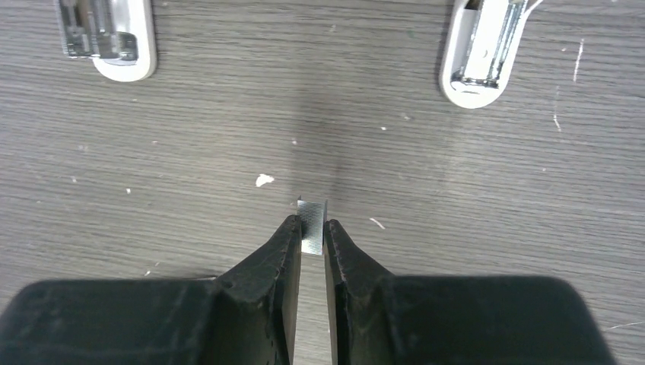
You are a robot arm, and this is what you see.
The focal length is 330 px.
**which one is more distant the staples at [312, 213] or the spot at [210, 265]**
The spot at [210, 265].

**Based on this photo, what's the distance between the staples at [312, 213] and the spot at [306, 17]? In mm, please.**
88 mm.

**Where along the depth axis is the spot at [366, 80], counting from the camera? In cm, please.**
15.3 cm.

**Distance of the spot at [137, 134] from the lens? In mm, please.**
178 mm.

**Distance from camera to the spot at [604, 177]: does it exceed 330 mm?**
No.

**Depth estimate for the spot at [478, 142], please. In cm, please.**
15.6 cm.

